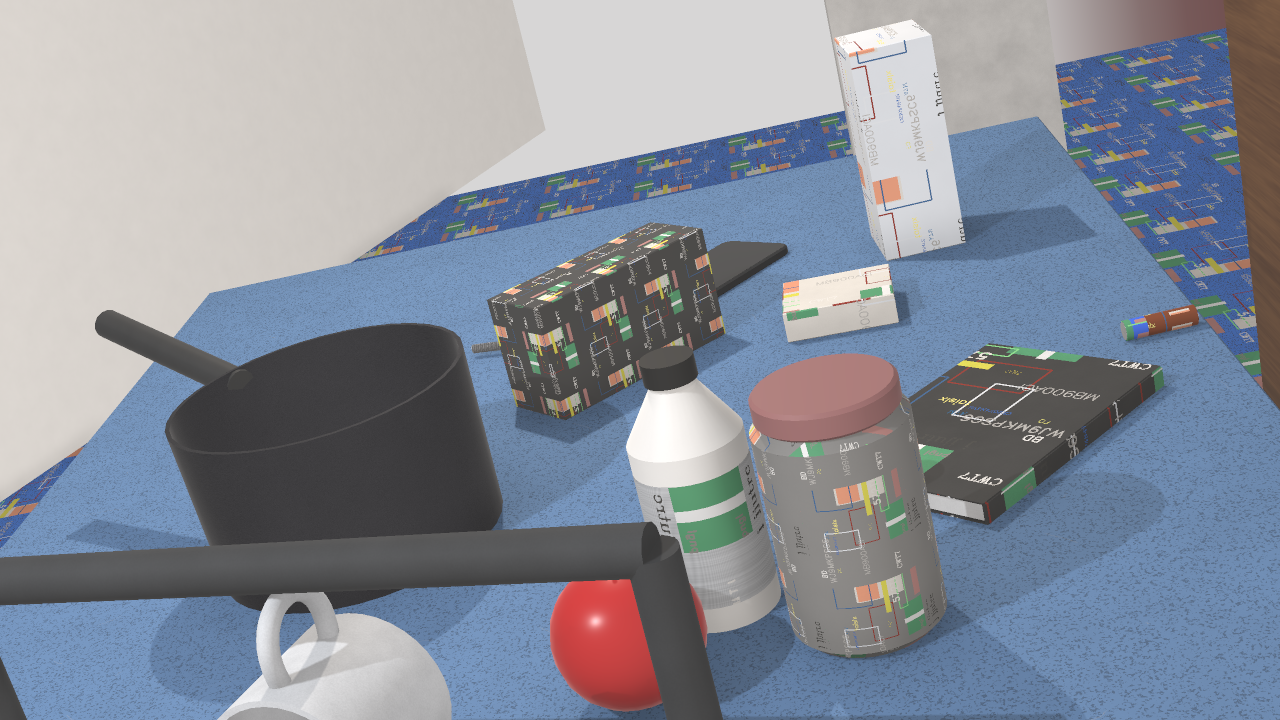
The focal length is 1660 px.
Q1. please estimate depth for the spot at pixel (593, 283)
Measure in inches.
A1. 48.8

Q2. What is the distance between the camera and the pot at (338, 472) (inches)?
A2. 39.7

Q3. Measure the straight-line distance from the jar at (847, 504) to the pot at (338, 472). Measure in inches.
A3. 13.5

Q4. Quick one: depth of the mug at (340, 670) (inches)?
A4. 29.1

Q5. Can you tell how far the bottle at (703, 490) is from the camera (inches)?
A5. 34.6

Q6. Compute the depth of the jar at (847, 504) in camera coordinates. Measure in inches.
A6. 32.1

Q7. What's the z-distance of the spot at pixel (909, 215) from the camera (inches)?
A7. 54.7

